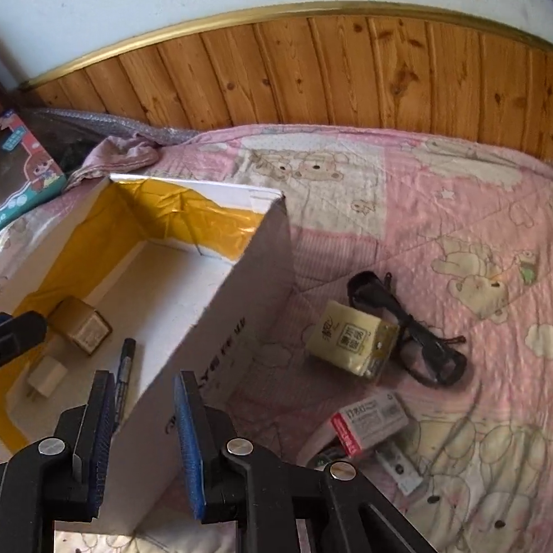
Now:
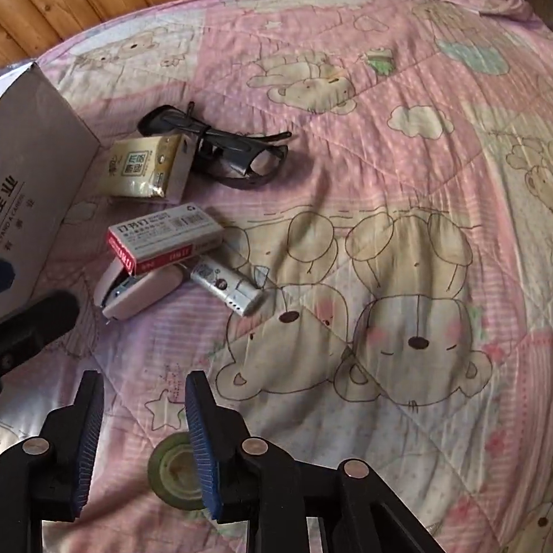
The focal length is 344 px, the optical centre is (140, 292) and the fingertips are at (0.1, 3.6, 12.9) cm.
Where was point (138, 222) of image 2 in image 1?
[359, 408]
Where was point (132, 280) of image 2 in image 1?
[340, 455]
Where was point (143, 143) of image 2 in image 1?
[361, 319]
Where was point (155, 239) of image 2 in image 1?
[372, 430]
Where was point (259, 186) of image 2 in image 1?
[436, 387]
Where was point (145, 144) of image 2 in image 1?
[362, 321]
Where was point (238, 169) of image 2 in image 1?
[429, 370]
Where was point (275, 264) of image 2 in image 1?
[434, 458]
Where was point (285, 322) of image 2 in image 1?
[429, 503]
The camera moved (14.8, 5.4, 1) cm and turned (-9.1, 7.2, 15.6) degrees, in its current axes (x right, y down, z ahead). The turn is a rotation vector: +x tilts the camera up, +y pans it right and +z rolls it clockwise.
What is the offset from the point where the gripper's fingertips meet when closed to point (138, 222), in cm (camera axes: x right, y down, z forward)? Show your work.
In image 1: (359, 408)
Lens distortion: too large to triangulate
Estimated depth ≈ 22.4 cm
Right of the camera = (x − centre x) × depth ÷ focal length = (138 − 140) × 22.4 ÷ 344 = -0.1 cm
Down from the camera = (y − centre y) × depth ÷ focal length = (222 − 292) × 22.4 ÷ 344 = -4.6 cm
From the fingertips = (right, down, depth) − fingertips = (-0.1, -4.6, 22.4) − (0.1, 3.6, 12.9) = (-0.2, -8.2, 9.5) cm
Between the fingers? no
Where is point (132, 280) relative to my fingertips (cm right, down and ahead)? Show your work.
In image 1: (340, 455)
Lens distortion: too large to triangulate
Estimated depth ≈ 23.2 cm
Right of the camera = (x − centre x) × depth ÷ focal length = (132 − 140) × 23.2 ÷ 344 = -0.5 cm
Down from the camera = (y − centre y) × depth ÷ focal length = (280 − 292) × 23.2 ÷ 344 = -0.8 cm
From the fingertips = (right, down, depth) − fingertips = (-0.5, -0.8, 23.2) − (0.1, 3.6, 12.9) = (-0.6, -4.4, 10.3) cm
Between the fingers? no
